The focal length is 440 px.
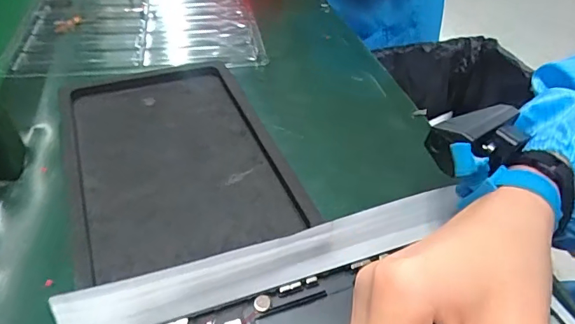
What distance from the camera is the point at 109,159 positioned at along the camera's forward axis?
0.35m

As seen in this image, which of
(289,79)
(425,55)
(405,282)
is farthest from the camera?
(425,55)

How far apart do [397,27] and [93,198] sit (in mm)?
705

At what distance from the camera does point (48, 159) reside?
348mm

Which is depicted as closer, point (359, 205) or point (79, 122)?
point (359, 205)

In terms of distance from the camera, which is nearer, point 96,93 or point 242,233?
point 242,233

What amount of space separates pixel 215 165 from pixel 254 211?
2.20 inches

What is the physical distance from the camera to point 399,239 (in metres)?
0.31

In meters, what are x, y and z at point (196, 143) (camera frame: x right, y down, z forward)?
(-0.076, -0.016, 0.371)

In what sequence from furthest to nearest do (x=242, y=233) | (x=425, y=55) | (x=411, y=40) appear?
(x=411, y=40) > (x=425, y=55) > (x=242, y=233)

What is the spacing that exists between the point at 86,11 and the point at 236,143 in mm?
322

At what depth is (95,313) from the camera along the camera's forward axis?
0.24 meters

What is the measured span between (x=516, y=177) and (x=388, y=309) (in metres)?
0.13

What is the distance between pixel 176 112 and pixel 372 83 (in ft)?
0.67

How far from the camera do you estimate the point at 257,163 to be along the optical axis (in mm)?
354

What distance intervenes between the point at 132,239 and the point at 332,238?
0.434ft

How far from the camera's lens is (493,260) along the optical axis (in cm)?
20.0

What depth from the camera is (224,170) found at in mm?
344

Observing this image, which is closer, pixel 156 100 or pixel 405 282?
pixel 405 282

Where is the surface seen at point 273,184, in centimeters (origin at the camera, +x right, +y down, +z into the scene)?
(-1.1, 1.7, 33.5)

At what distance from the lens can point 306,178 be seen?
356mm

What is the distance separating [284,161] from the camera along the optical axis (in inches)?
13.94

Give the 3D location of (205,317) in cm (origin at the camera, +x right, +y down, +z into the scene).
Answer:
(-4.8, 9.2, 26.1)
